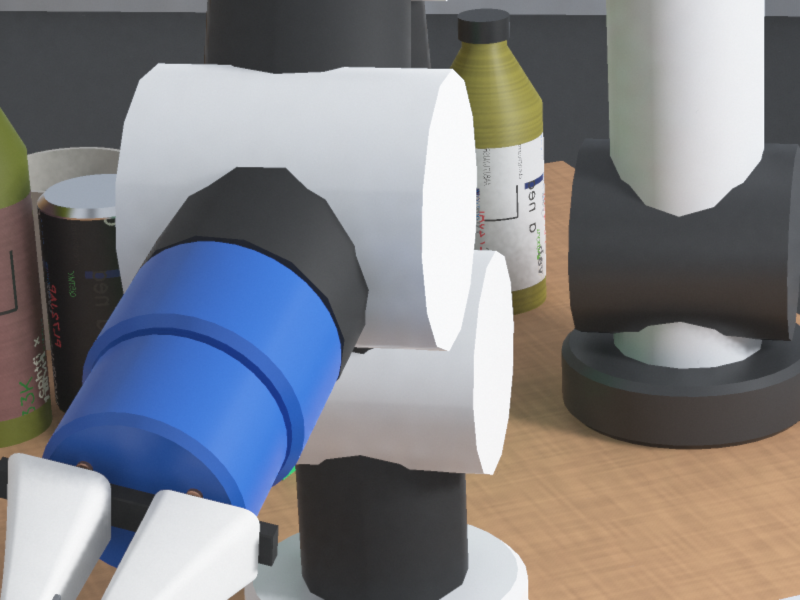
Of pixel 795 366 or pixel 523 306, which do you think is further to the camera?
pixel 523 306

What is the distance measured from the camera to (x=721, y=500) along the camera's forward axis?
1259mm

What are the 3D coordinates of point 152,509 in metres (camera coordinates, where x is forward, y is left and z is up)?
(0.734, 0.071, -0.060)

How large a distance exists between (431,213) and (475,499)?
0.459m

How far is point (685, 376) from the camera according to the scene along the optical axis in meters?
1.317

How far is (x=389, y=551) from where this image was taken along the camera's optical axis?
1.082 m

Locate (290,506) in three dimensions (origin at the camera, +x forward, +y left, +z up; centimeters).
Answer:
(127.3, 5.4, -10.2)

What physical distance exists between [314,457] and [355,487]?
21mm

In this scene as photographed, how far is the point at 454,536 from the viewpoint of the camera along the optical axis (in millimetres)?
1098

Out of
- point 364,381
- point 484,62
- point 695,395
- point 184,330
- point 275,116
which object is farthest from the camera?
point 484,62

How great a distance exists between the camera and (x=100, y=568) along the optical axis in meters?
1.217

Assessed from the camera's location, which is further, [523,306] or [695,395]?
[523,306]

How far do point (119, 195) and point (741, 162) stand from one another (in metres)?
0.524

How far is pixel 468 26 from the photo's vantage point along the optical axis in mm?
1462

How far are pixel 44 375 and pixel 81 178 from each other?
4.25 inches

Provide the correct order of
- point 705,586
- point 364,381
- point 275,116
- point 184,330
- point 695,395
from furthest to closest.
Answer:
1. point 695,395
2. point 705,586
3. point 364,381
4. point 275,116
5. point 184,330

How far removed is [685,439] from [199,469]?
0.608 metres

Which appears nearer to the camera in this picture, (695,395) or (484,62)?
(695,395)

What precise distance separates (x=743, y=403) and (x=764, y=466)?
0.035 metres

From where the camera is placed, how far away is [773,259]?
50.59 inches

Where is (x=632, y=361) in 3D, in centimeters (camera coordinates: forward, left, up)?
(133.9, -12.1, -3.2)

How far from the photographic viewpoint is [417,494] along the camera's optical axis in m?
1.076

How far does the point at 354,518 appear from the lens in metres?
1.078
